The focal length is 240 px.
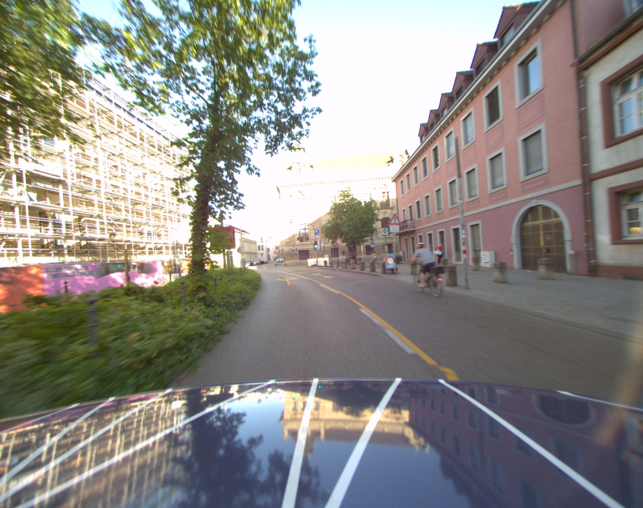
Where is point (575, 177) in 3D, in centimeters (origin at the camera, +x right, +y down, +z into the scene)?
(985, -296, 974)

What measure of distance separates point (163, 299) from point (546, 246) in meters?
15.9

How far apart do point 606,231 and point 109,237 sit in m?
31.1

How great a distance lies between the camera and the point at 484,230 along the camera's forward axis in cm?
1548

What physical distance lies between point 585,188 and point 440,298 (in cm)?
704

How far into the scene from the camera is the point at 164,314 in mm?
5692

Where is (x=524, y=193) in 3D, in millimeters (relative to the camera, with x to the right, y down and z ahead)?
(9885, -2953, 12186)

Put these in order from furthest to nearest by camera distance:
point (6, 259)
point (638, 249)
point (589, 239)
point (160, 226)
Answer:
1. point (160, 226)
2. point (6, 259)
3. point (589, 239)
4. point (638, 249)

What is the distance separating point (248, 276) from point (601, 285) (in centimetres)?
1402

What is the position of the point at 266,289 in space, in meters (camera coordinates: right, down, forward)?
(-2.85, 1.85, 12.44)

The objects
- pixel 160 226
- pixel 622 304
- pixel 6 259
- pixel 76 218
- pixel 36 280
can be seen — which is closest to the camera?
pixel 622 304

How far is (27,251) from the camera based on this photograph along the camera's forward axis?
54.3 ft

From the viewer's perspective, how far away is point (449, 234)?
1978 cm

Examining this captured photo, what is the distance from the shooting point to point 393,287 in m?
11.1

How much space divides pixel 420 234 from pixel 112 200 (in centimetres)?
3032

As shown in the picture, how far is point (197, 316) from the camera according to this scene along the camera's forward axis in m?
5.07

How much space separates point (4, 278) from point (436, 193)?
26.9 meters

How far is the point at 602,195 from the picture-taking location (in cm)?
881

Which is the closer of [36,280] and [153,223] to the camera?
[36,280]

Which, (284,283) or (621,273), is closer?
(621,273)

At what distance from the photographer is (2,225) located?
606 inches

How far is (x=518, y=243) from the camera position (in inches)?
507

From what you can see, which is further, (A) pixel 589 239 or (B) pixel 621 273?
(A) pixel 589 239
